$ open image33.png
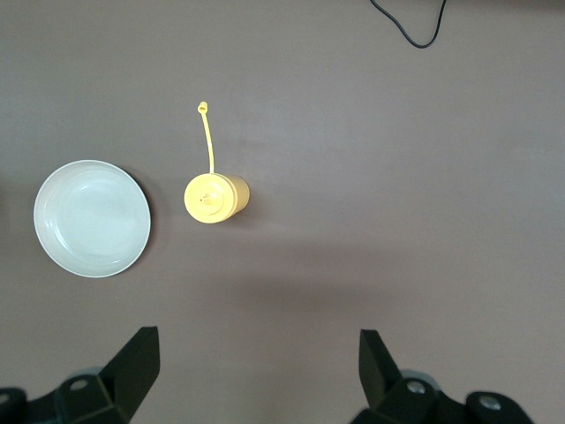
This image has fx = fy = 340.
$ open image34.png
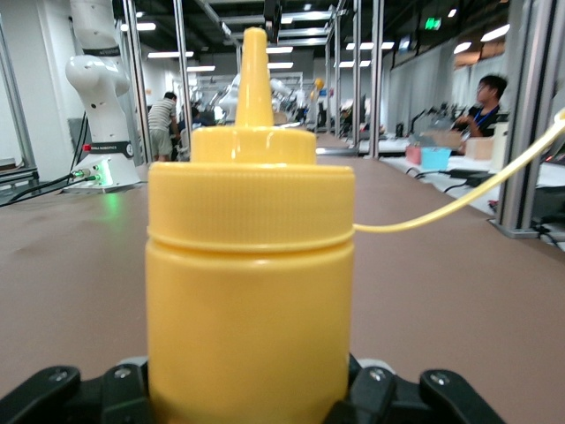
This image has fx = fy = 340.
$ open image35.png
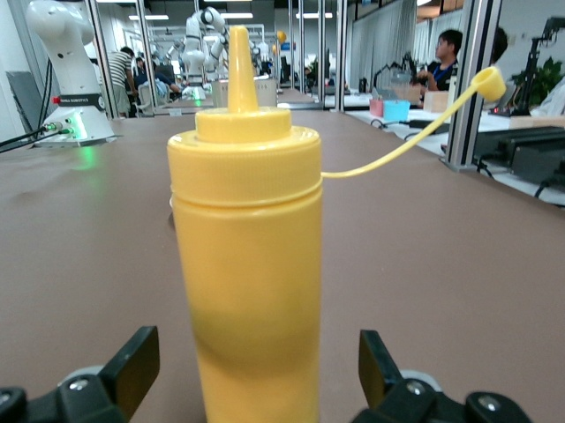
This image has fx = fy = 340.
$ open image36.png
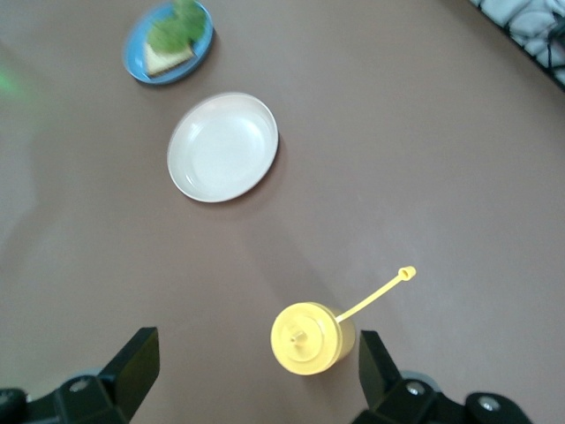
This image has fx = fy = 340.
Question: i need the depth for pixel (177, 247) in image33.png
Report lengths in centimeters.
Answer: About 59.2cm

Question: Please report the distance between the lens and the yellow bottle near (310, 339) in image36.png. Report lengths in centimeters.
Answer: About 29.1cm

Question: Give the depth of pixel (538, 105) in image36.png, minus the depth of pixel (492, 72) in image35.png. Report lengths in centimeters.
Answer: 29.4cm

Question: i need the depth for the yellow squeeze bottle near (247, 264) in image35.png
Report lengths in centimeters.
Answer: About 12.2cm

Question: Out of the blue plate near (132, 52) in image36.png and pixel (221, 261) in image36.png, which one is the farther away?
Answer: The blue plate near (132, 52) in image36.png

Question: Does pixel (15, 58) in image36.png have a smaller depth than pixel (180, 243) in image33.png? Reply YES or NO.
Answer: NO

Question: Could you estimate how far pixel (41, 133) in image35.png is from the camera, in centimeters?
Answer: About 106.1cm

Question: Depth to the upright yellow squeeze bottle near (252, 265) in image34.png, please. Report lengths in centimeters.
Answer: About 7.9cm

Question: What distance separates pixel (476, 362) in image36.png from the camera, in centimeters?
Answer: About 39.3cm

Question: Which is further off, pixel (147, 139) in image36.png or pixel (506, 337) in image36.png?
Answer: Pixel (147, 139) in image36.png

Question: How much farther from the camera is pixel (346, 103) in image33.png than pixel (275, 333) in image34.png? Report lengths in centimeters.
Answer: 48.3cm

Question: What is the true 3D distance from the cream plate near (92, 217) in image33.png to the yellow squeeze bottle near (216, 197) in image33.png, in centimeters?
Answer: About 30.5cm

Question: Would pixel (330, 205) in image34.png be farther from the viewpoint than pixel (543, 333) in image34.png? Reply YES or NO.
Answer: NO

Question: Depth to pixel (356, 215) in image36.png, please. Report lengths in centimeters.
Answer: About 48.7cm

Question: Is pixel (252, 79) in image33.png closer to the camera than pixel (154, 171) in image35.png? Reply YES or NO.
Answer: YES

